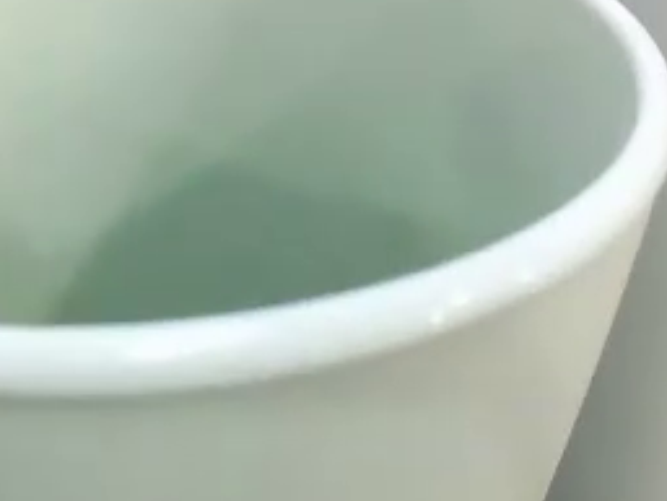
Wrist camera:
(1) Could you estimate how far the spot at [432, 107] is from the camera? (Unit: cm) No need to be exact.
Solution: around 10 centimetres
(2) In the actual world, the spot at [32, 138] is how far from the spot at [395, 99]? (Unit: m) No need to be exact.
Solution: around 0.04 metres
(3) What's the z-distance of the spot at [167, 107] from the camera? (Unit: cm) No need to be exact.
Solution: around 11 centimetres
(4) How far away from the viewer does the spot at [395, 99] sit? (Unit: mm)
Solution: around 102 millimetres
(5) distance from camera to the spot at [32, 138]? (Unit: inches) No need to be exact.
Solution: around 4 inches
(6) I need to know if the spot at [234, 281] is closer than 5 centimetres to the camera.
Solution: nope
